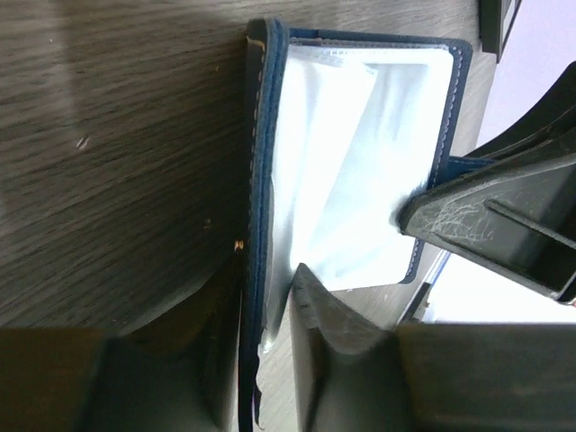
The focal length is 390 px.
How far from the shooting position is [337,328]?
80mm

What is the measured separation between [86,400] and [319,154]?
0.346 ft

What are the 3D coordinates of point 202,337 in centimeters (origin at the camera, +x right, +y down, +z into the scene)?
(-1.6, 2.3, 7.4)

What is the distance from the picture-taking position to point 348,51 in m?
0.124

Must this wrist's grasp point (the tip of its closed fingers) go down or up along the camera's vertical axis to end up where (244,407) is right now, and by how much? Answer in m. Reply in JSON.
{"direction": "down", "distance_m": 0.037}

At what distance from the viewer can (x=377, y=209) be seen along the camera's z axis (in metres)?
0.153

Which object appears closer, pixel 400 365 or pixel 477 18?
pixel 400 365

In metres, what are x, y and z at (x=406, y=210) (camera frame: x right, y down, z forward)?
(0.047, -0.002, 0.158)

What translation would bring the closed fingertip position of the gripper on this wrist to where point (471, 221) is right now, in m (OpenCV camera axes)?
(0.085, -0.016, 0.014)

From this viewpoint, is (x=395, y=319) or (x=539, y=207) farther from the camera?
(x=395, y=319)

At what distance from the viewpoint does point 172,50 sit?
0.101m

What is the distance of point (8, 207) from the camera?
0.257ft

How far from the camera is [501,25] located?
38.1 centimetres

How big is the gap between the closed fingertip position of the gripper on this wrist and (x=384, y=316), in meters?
0.312

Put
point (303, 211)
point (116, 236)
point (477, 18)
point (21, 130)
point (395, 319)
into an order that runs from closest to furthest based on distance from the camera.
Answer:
1. point (21, 130)
2. point (116, 236)
3. point (303, 211)
4. point (477, 18)
5. point (395, 319)

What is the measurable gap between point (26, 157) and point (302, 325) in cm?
7.0

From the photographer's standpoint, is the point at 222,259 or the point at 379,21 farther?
the point at 379,21

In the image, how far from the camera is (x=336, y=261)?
0.154 m

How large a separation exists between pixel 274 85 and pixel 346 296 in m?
0.219

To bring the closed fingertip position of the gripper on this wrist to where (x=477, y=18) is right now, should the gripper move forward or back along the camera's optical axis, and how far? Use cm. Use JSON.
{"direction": "forward", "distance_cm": 22.8}

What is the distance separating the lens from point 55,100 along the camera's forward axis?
8.0cm

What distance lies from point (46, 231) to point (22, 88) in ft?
0.104

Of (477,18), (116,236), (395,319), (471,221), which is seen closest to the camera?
(116,236)

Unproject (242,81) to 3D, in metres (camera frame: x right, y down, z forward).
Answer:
(-0.015, -0.044, 0.127)

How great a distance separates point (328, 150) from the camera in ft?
0.426

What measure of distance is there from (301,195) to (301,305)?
0.137ft

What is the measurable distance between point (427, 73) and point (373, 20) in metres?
0.077
